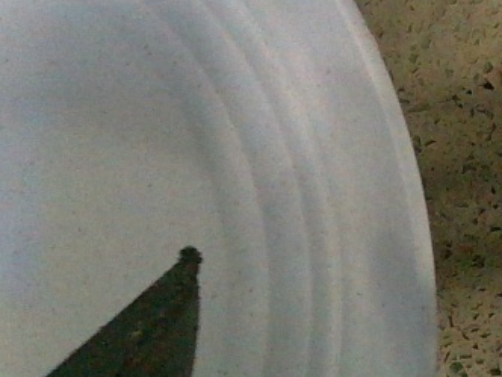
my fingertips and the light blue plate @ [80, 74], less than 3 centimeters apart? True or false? false
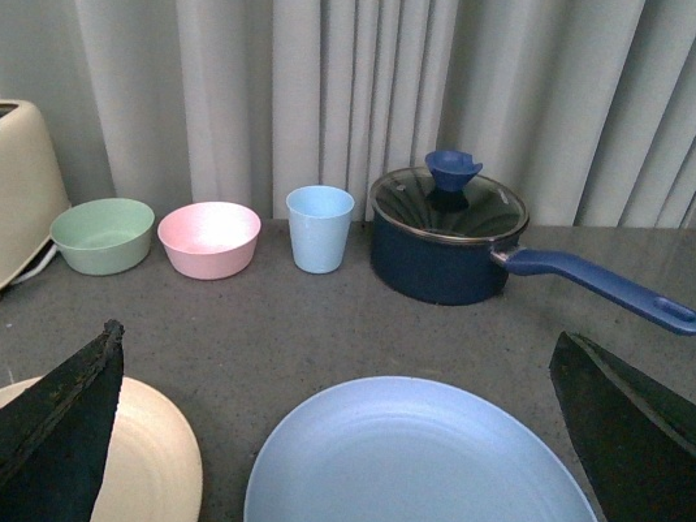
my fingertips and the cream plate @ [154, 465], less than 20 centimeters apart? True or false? false
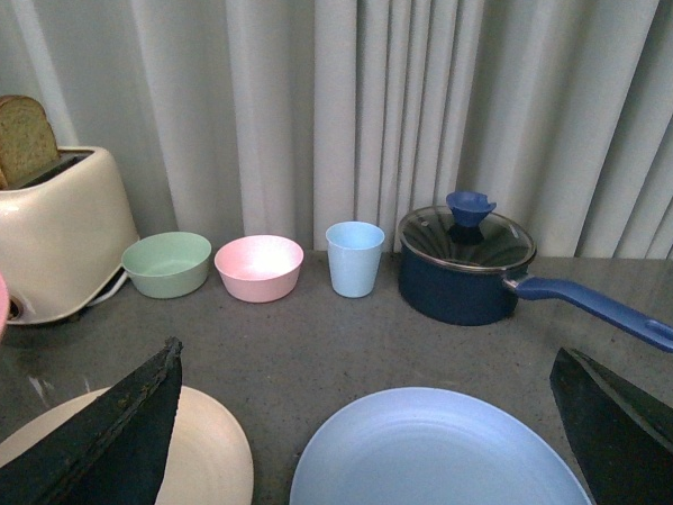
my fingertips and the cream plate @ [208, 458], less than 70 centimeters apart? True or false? true
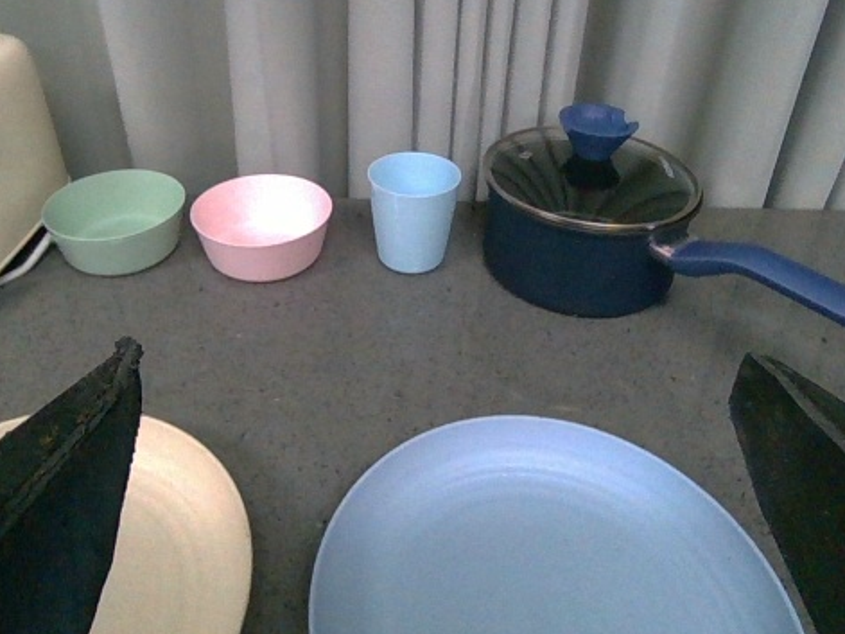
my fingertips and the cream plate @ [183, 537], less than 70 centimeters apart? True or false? true
